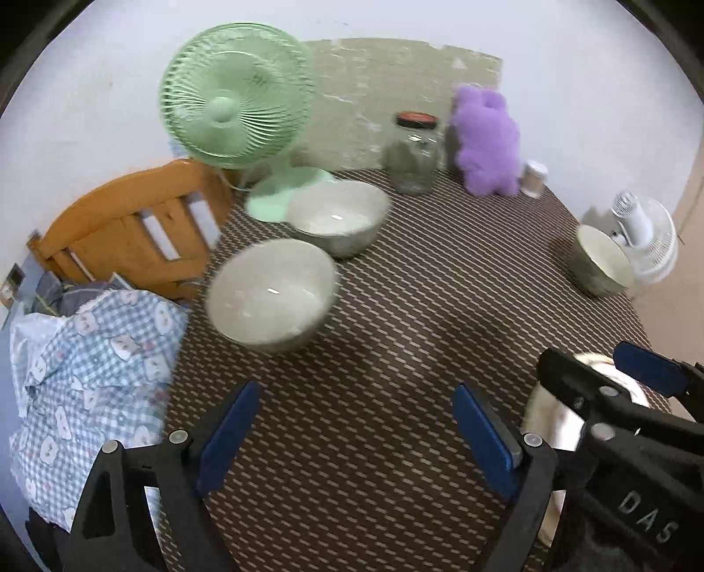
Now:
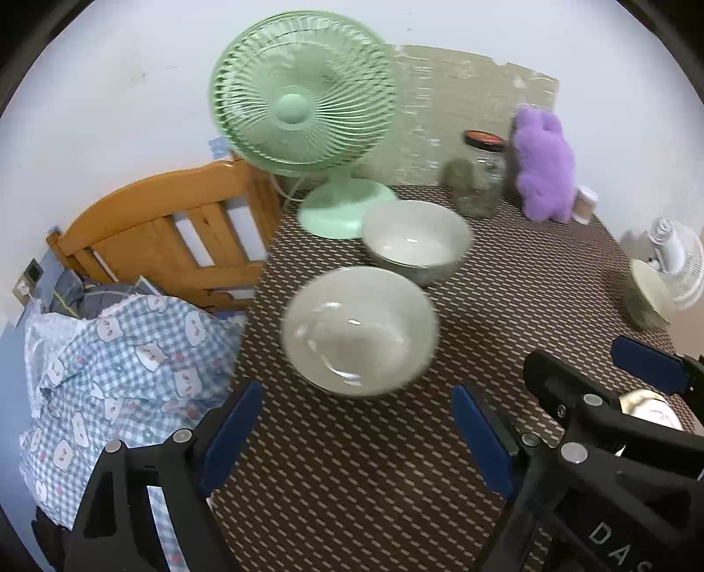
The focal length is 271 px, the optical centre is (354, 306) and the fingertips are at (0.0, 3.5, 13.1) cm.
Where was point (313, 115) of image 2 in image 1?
[239, 112]
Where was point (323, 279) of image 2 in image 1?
[239, 256]
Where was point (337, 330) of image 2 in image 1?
[258, 299]
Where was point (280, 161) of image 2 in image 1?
[215, 155]
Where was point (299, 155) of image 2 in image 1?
[230, 149]
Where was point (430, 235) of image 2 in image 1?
[356, 210]
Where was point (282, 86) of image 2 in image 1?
[214, 90]
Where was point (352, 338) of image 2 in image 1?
[271, 306]
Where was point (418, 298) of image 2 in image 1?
[325, 261]
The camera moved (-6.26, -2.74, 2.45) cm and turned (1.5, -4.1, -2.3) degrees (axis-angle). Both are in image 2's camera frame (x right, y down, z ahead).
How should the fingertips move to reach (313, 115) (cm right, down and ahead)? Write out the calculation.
Same point in image 1: (239, 112)
Lens distortion: too large to triangulate
Depth by eye ~ 21.3 cm
Right of the camera ~ -4.0 cm
Down from the camera ~ -18.5 cm
From the fingertips = (right, down, depth) - fingertips = (-4.0, -18.5, 21.3) - (0.0, 3.5, 13.1) = (-4.0, -22.0, 8.2) cm
Would closing now pinch that exact spot? no
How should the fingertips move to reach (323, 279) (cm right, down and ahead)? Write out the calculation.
Same point in image 1: (239, 256)
Lens distortion: too large to triangulate
Depth by eye ~ 24.6 cm
Right of the camera = (x - centre x) * depth / focal length = (323 - 354) * 24.6 / 271 = -2.8 cm
Down from the camera = (y - centre y) * depth / focal length = (279 - 306) * 24.6 / 271 = -2.5 cm
From the fingertips = (right, down, depth) - fingertips = (-2.8, -2.5, 24.6) - (0.0, 3.5, 13.1) = (-2.8, -6.0, 11.5) cm
Would closing now pinch that exact spot? no
